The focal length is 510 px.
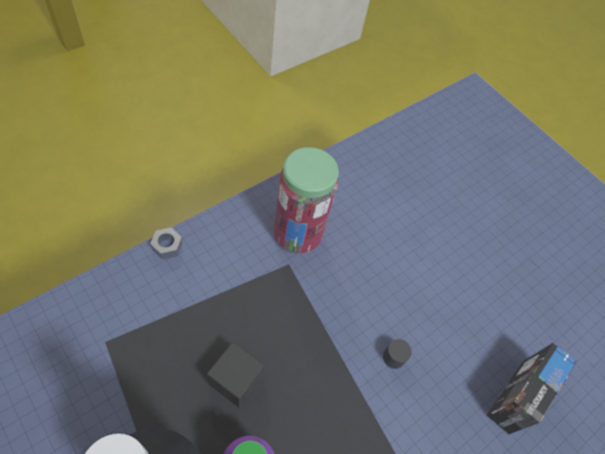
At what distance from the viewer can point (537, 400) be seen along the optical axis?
1.690 feet

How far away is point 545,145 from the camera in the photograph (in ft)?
2.62

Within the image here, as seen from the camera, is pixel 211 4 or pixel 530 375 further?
pixel 211 4

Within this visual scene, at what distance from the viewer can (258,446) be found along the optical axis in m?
0.43

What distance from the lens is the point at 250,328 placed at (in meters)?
0.59

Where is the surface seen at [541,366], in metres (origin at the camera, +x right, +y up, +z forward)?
(0.248, -0.145, 0.534)

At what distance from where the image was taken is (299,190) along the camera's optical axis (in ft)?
1.76

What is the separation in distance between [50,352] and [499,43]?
2053 millimetres

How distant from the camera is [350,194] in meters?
0.71

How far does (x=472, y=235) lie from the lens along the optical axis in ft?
2.28

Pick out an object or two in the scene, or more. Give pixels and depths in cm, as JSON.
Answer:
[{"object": "box", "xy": [531, 390], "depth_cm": 52.0}, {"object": "cylinder", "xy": [397, 354], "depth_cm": 56.9}, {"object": "nut", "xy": [164, 236], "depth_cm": 63.1}, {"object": "jar", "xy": [304, 199], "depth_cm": 54.7}]

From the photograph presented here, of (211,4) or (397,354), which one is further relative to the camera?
(211,4)

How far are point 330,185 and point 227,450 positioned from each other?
27.3cm

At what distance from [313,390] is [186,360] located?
0.14 meters

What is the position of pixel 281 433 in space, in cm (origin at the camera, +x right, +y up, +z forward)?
(-2.2, -21.6, 53.7)

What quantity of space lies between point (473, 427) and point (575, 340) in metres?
0.18

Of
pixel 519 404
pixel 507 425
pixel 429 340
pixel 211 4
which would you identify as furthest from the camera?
pixel 211 4

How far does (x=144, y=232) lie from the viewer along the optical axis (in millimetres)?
1450
